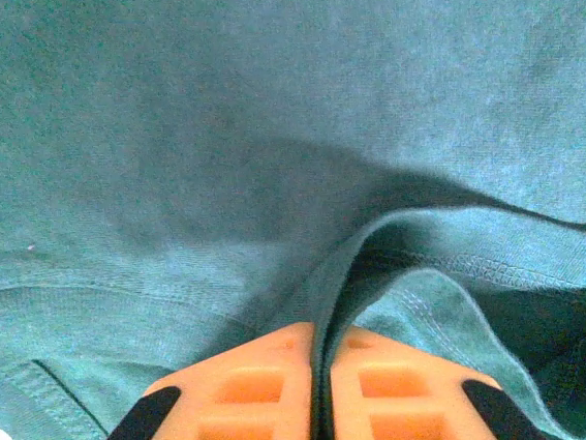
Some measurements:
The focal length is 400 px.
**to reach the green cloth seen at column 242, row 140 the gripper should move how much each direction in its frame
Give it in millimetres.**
21mm to the left / 38mm up / 32mm forward.

